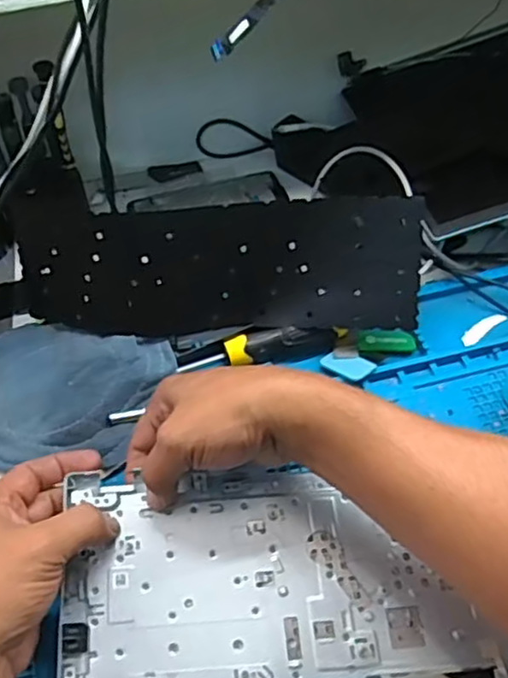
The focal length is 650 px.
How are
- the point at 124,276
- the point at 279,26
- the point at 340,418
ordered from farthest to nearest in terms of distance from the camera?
1. the point at 279,26
2. the point at 124,276
3. the point at 340,418

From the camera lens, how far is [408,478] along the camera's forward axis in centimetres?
33.0

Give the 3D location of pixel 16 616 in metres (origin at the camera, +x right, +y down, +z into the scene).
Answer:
(-0.125, 0.147, 0.336)

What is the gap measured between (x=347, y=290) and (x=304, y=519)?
187mm

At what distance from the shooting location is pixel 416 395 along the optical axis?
512 millimetres

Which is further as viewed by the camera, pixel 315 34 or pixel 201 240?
pixel 315 34

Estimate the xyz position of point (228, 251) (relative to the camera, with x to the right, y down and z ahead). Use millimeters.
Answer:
(-20, -68, 510)

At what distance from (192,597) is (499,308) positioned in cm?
34.8

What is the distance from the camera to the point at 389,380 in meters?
0.53

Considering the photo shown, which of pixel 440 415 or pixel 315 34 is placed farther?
pixel 315 34

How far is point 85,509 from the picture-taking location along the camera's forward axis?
0.38m

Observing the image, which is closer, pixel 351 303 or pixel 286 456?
pixel 286 456

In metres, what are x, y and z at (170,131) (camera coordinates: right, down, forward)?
(-0.088, -0.218, 0.689)

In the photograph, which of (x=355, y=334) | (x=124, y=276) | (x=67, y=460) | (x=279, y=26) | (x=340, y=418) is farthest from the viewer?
(x=279, y=26)

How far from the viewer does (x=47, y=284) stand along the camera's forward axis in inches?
20.43

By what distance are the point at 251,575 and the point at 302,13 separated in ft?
1.74

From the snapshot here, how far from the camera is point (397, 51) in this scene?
0.68 meters

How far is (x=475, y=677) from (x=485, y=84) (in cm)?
53.1

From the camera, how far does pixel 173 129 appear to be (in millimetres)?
689

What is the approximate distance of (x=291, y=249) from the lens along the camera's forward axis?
0.51 meters

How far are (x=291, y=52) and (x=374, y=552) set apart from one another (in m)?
0.49

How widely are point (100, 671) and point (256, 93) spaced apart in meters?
0.55

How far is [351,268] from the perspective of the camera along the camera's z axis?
513 millimetres
